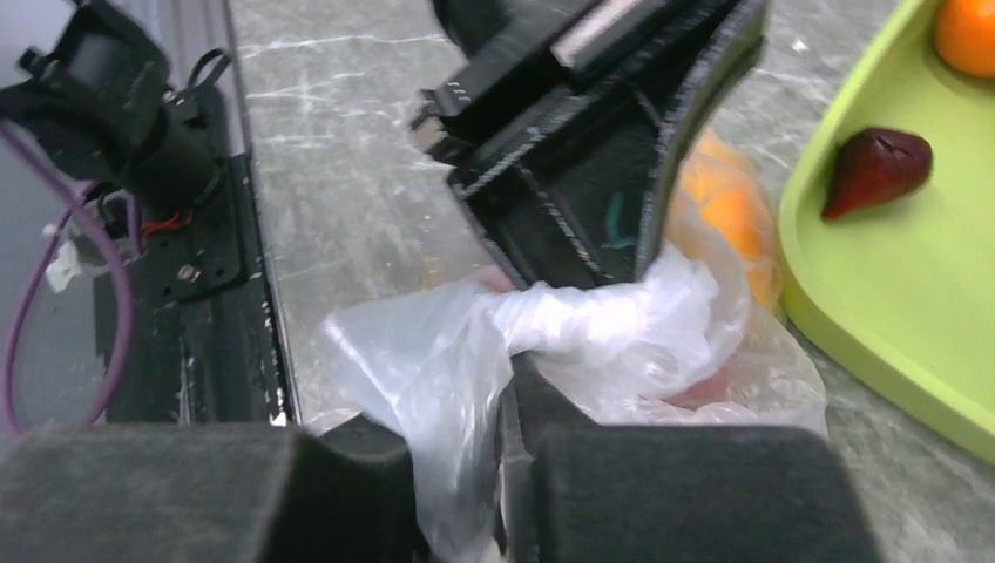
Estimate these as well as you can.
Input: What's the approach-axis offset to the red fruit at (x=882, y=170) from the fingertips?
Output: Looks like 16.0 centimetres.
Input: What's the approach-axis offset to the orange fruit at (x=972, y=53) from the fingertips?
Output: Looks like 25.3 centimetres.
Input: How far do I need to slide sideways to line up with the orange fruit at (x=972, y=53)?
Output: For the orange fruit at (x=972, y=53): 31.6 centimetres to the right.
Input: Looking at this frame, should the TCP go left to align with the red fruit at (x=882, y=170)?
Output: No
